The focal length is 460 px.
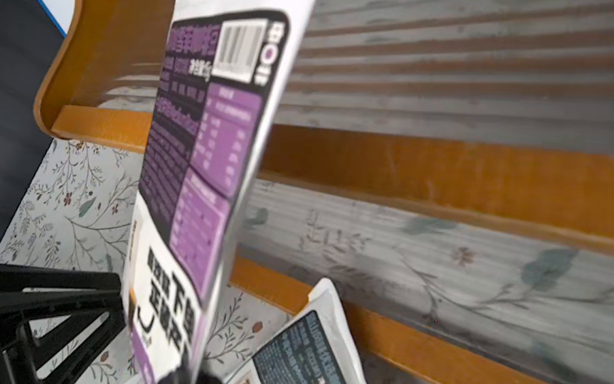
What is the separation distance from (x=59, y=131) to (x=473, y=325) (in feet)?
0.883

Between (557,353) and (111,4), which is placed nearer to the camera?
(557,353)

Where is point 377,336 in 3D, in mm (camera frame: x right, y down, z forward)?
(34, 73, 278)

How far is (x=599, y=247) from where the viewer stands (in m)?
0.122

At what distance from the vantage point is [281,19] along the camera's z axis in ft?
0.260

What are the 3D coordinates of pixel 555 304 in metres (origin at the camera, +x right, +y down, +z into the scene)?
(0.116, 0.049, 0.267)

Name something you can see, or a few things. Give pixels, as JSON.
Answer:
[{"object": "purple pouch", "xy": [207, 136]}]

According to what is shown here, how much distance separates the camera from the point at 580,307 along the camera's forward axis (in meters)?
0.262

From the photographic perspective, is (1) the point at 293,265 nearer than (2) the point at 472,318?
No

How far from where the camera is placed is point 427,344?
264mm

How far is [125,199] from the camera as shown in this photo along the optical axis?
0.473 m

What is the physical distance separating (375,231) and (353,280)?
3.3 centimetres

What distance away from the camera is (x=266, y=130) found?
80 mm

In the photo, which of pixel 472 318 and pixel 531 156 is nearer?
pixel 531 156

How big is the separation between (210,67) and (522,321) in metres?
0.229

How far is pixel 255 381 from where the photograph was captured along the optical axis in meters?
0.295

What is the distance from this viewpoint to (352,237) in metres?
0.330
